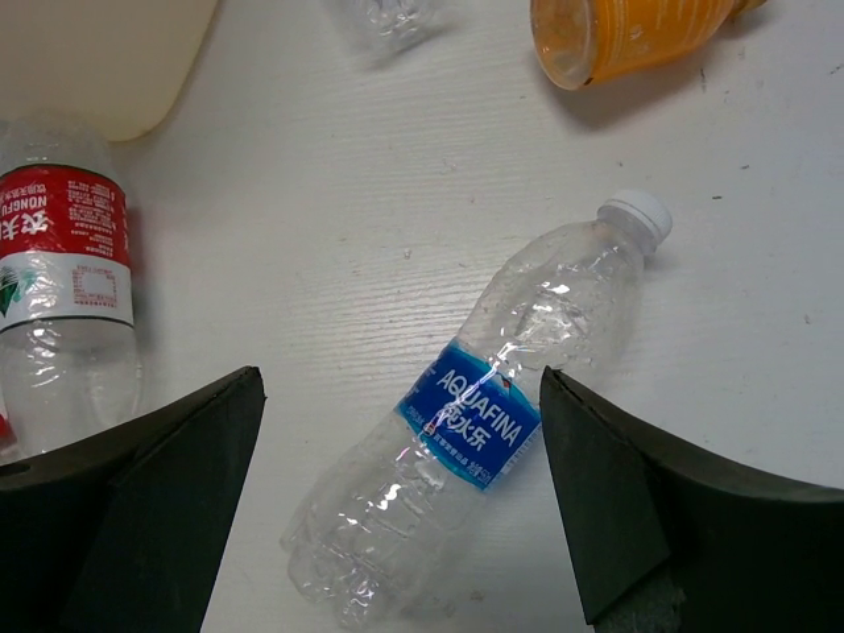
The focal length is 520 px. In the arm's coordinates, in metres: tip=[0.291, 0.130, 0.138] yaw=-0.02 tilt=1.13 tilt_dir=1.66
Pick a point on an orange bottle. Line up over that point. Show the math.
Orange bottle: at (590, 40)
Spot straight below the gripper: (439, 401)
Error right in the picture ≈ 0.069 m
Error up in the picture ≈ 0.162 m
Picture right, in the arm's axes = (cos(yaw), sin(yaw)) = (cos(-0.02), sin(-0.02)) = (1.000, -0.020)
Picture up, in the arm's axes = (-sin(yaw), cos(yaw)) = (0.020, 1.000)
Move = error right · picture right + error up · picture up = 0.069 · (1.000, -0.020) + 0.162 · (0.020, 1.000) = (0.072, 0.161) m
New position = tip + move = (0.291, 0.130) + (0.072, 0.161) = (0.363, 0.291) m
Length of the move = √(0.072² + 0.161²) = 0.176 m
Lined up to begin with (within 0.02 m)? 0.176 ≥ 0.02, so no
